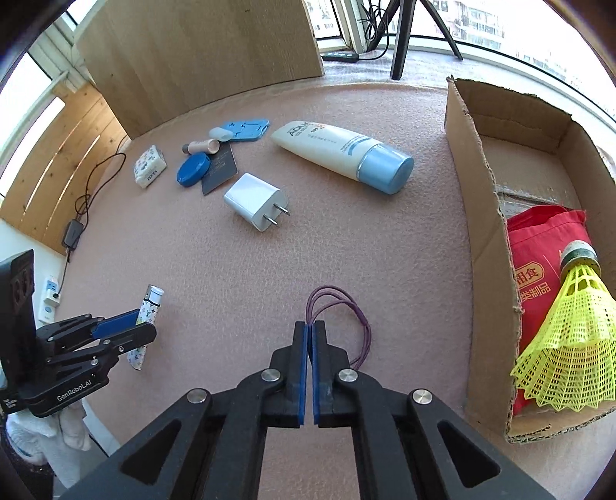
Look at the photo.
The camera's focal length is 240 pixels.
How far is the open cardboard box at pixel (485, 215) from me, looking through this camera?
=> 107 mm
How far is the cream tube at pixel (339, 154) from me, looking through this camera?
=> 172 mm
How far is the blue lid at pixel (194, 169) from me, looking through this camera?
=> 248 mm
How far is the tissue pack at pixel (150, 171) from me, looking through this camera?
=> 284 mm
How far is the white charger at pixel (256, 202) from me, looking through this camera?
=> 182 mm
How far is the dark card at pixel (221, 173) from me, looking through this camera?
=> 241 mm
